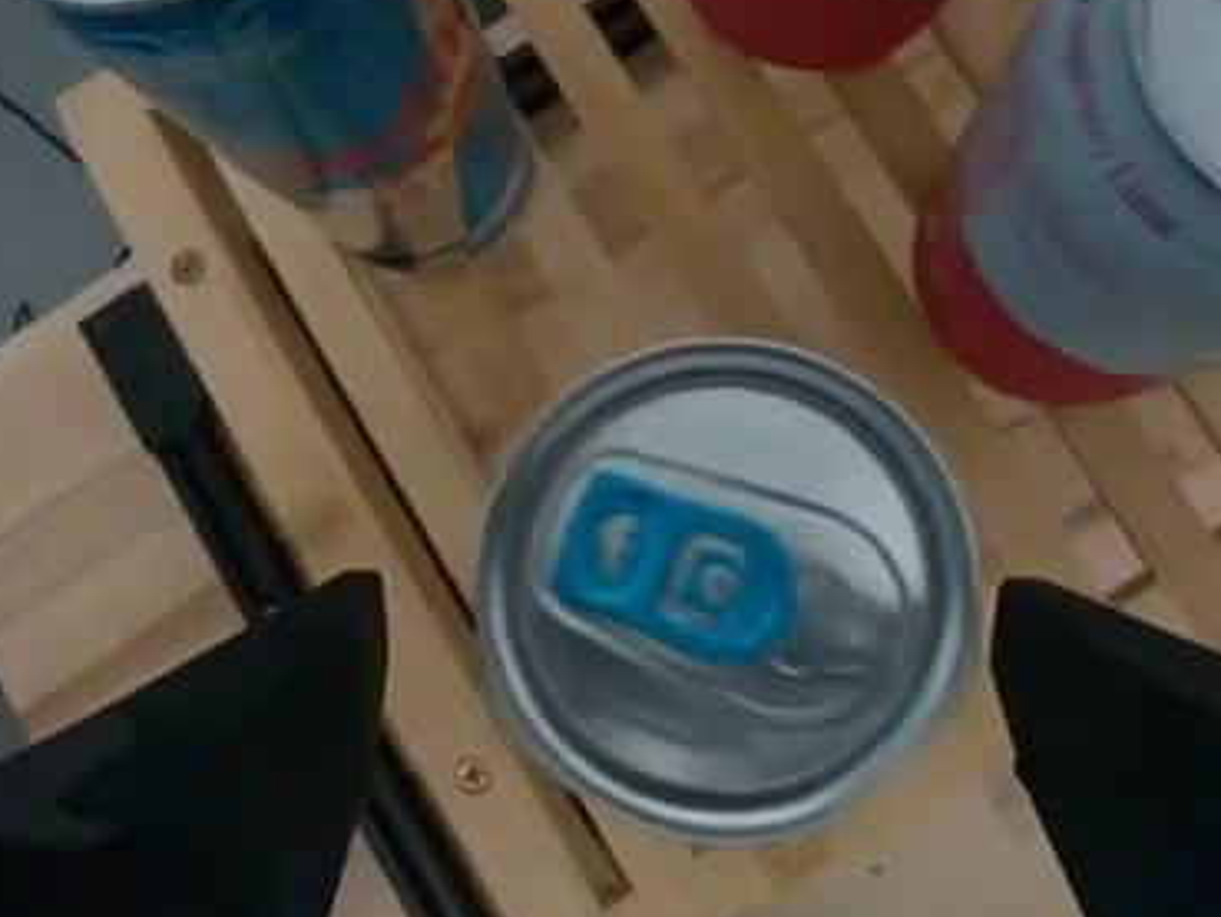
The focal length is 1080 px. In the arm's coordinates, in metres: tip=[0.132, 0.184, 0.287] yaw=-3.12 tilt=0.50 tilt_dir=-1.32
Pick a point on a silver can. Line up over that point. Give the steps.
Silver can: at (726, 577)
Going straight down, the gripper lands at: (718, 637)
Offset right in the image ≈ 0.001 m
Offset up in the image ≈ 0.007 m
Image right, in the arm's axes = (cos(yaw), sin(yaw)) = (cos(-3.12), sin(-3.12)) = (-1.000, -0.022)
Image up, in the arm's axes = (-sin(yaw), cos(yaw)) = (0.022, -1.000)
Move = offset right * image right + offset up * image up = 0.001 * (-1.000, -0.022) + 0.007 * (0.022, -1.000) = (-0.001, -0.007) m
New position = tip + move = (0.132, 0.184) + (-0.001, -0.007) = (0.131, 0.177) m
Distance to move = sqrt((-0.001)^2 + (-0.007)^2) = 0.007 m
Lined up already (within 0.02 m)? 0.007 < 0.02, so yes
